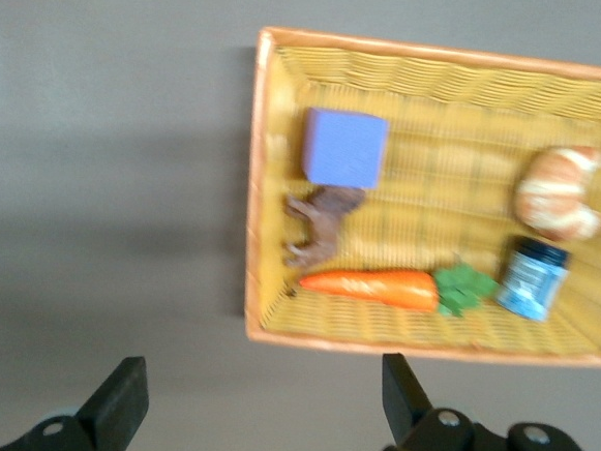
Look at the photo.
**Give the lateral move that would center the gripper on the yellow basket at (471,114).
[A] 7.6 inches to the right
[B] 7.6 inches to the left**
A

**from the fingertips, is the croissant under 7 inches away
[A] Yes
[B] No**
B

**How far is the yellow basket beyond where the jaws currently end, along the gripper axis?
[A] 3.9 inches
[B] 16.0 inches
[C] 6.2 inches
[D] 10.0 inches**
D

